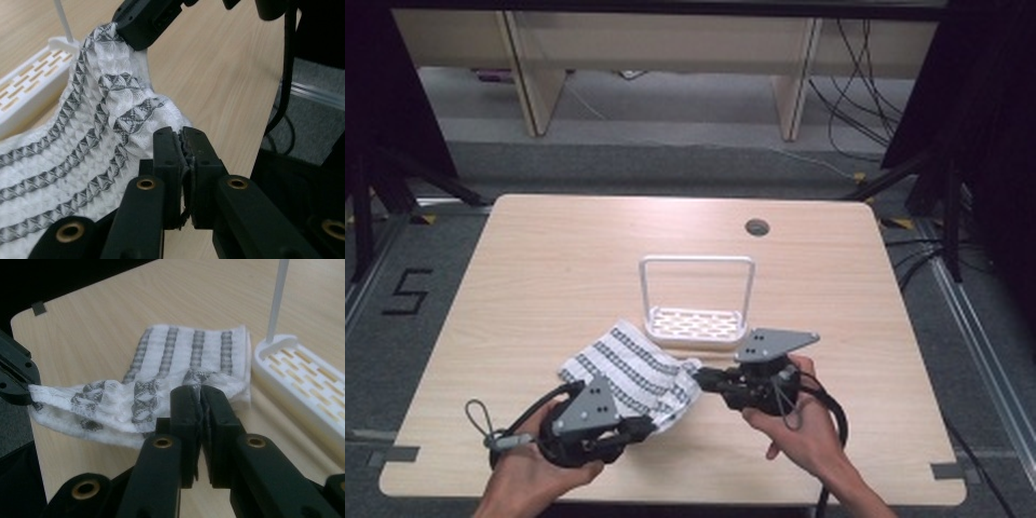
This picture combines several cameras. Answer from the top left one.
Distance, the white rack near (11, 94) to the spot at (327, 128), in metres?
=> 1.170 metres.
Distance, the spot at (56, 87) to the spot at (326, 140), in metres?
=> 1.086 metres.
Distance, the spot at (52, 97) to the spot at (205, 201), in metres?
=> 0.245 metres.
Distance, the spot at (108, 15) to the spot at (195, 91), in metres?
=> 0.213 metres.
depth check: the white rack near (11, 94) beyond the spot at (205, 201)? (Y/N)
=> Y.
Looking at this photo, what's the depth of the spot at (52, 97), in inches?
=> 10.3 inches.
